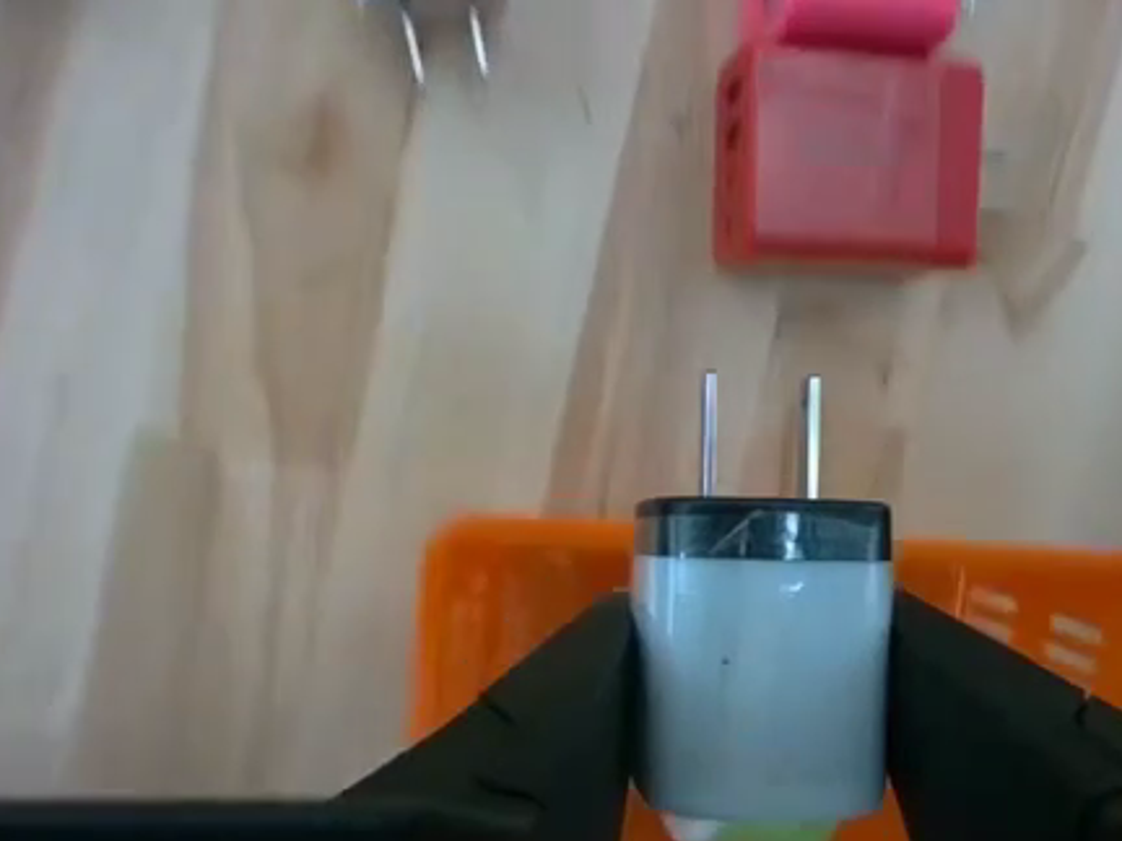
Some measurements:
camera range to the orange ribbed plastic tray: 7.0 inches
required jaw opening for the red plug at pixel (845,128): 2.3 inches
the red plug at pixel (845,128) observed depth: 7.0 inches
